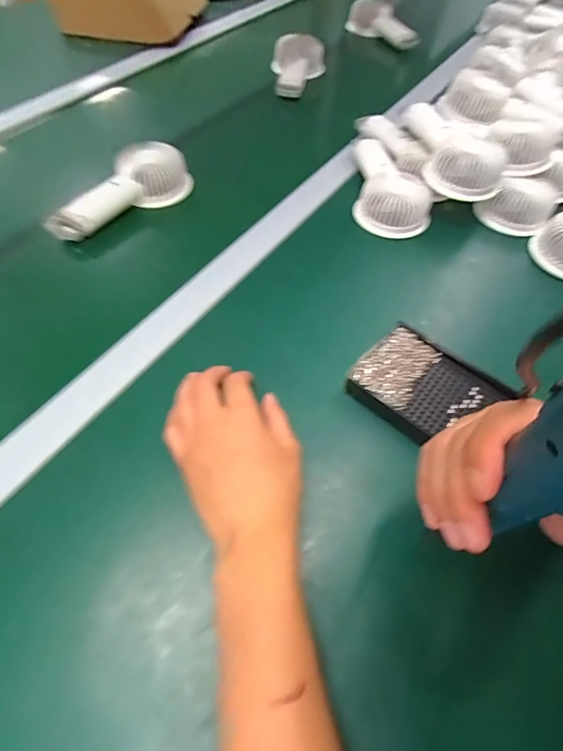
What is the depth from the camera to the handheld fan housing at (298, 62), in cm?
69.3
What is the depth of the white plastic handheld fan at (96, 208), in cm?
49.4
